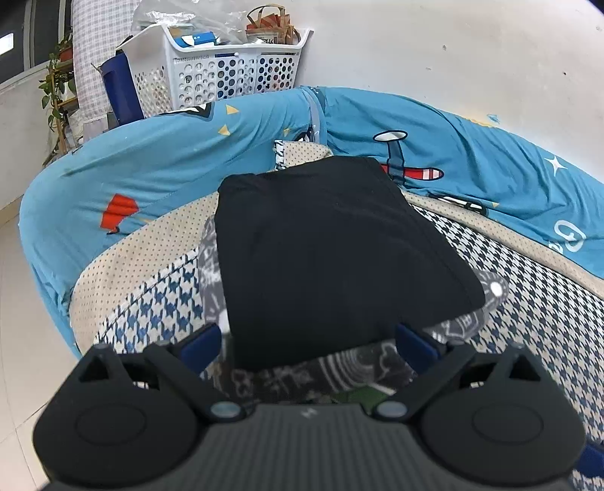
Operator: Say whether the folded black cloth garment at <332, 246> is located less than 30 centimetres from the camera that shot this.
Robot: Yep
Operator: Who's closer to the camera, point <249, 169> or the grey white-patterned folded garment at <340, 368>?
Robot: The grey white-patterned folded garment at <340, 368> sits closer.
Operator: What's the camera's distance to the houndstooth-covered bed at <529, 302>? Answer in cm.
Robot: About 31.8 centimetres.
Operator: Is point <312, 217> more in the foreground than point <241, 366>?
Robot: Nope
